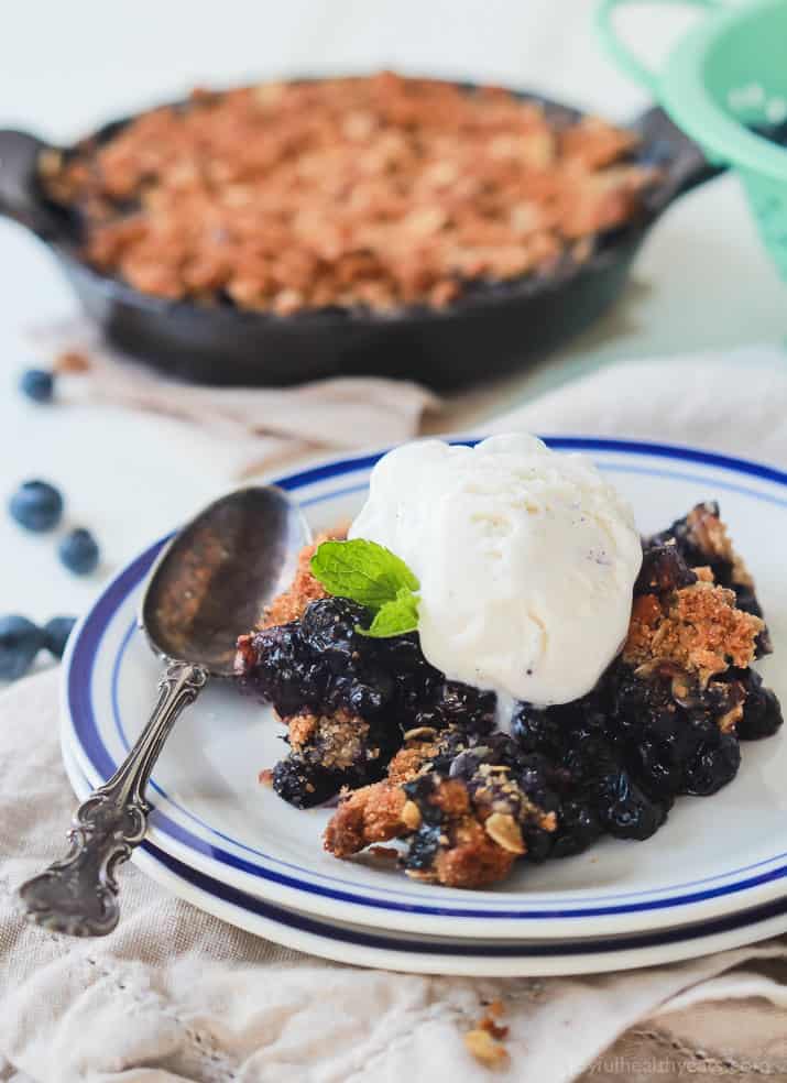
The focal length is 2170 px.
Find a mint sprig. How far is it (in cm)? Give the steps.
Pixel: (370, 583)
Edge pixels: (321, 544), (417, 623)
Size in pixels = √((417 - 321)² + (623 - 544)²) = 124 px
Actual size ≈ 2.8 cm
Distance = focal length · actual size / size in pixels = 2170 · 2.8 / 124 = 49.0 cm
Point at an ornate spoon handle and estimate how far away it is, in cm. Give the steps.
Pixel: (109, 827)
Edge pixels: (56, 930), (190, 666)
Size in pixels = √((190 - 56)² + (930 - 666)²) = 296 px
Actual size ≈ 6.3 cm
Distance = focal length · actual size / size in pixels = 2170 · 6.3 / 296 = 46.2 cm
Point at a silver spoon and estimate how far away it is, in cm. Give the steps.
Pixel: (192, 654)
Edge pixels: (56, 931), (268, 485)
Size in pixels = √((268 - 56)² + (931 - 485)²) = 494 px
Actual size ≈ 12.3 cm
Distance = focal length · actual size / size in pixels = 2170 · 12.3 / 494 = 54.0 cm
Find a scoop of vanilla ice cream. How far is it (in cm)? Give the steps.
Pixel: (510, 561)
Edge pixels: (402, 447), (607, 665)
Size in pixels = √((607 - 402)² + (665 - 447)²) = 299 px
Actual size ≈ 6.8 cm
Distance = focal length · actual size / size in pixels = 2170 · 6.8 / 299 = 49.4 cm
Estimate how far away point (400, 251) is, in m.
0.730
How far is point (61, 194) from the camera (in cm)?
79.0
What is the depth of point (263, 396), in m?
0.705
